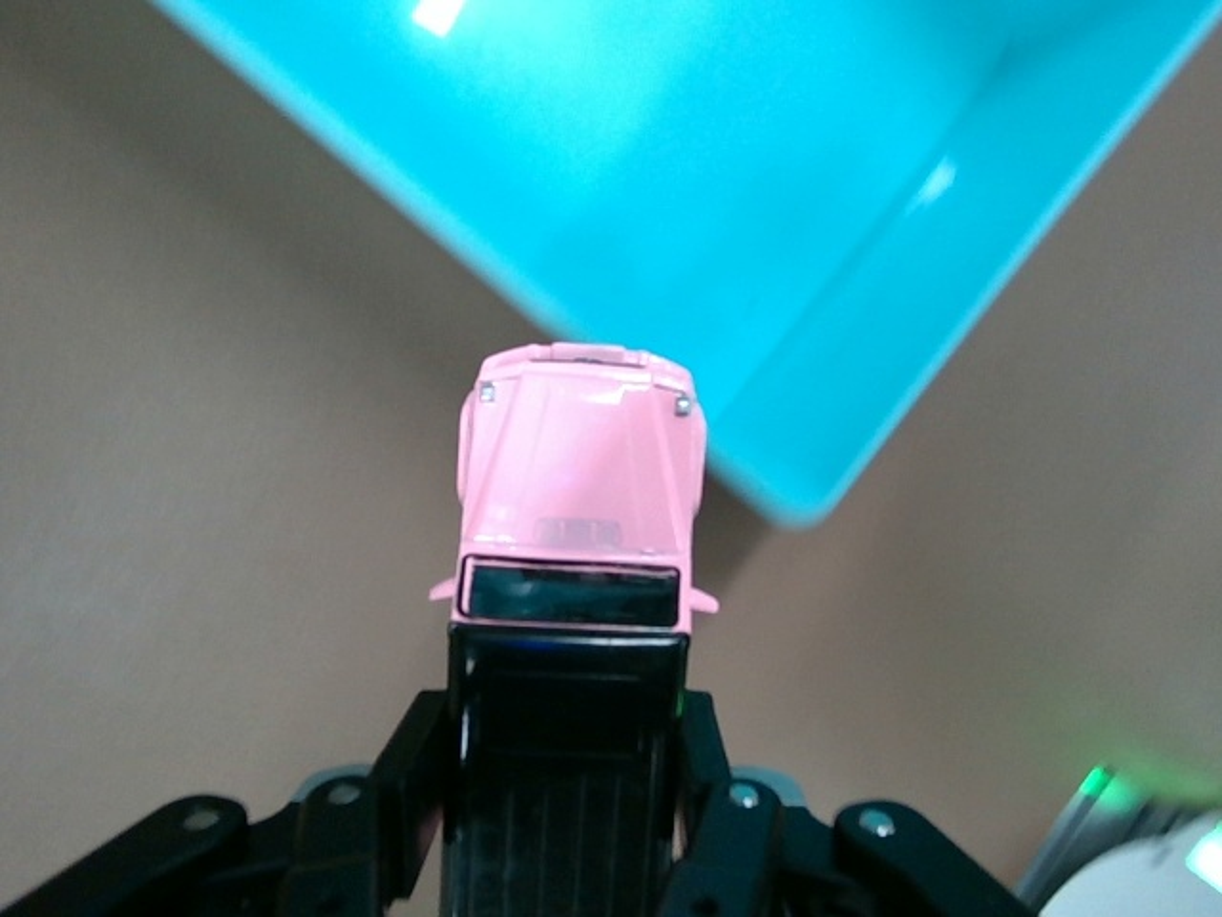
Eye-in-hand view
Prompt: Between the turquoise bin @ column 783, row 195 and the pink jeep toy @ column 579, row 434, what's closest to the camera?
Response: the pink jeep toy

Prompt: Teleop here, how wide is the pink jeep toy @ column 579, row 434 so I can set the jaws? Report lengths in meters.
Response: 0.048 meters

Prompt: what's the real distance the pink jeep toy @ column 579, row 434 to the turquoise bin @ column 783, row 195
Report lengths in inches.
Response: 7.7 inches

